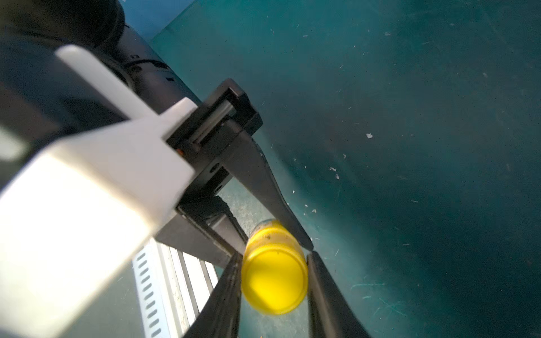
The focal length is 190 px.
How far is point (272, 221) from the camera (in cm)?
11.6
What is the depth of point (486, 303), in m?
0.170
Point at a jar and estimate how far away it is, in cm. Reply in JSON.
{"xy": [275, 282], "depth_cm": 8.6}
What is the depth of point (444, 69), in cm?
23.3
